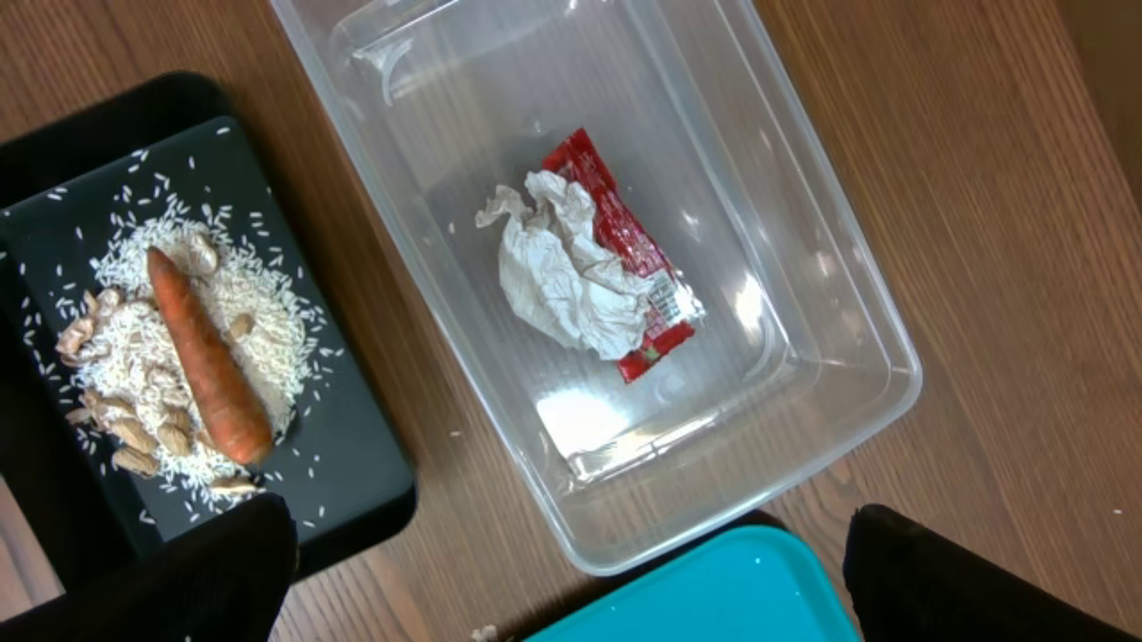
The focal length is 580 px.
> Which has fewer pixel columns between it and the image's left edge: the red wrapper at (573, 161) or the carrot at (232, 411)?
the carrot
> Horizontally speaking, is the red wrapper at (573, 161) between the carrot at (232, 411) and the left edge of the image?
no
